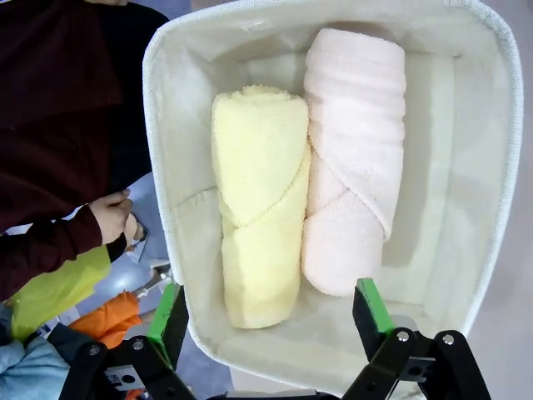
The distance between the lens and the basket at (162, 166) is 0.194 m.
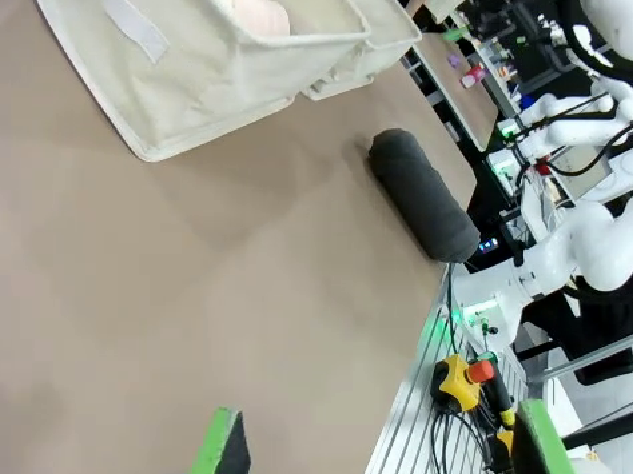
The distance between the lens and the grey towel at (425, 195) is 0.647 m.
